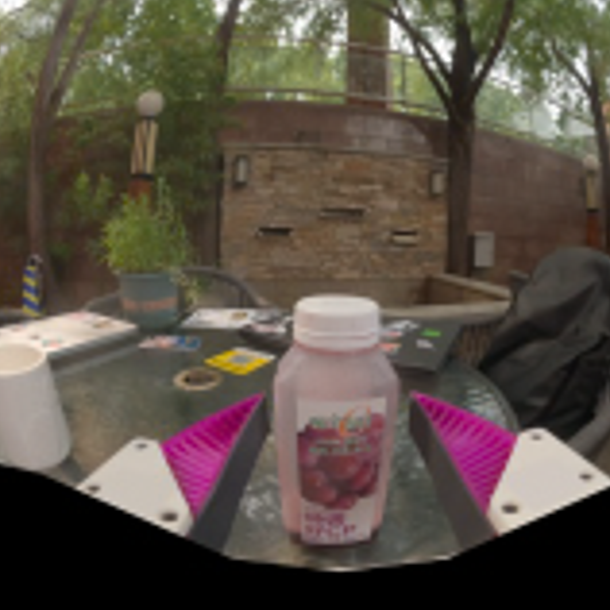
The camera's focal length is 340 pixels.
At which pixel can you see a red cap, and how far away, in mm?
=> red cap not found
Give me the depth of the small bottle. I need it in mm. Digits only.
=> 155
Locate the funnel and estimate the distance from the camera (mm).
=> no funnel in this image
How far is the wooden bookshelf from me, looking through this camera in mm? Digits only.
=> not in the image
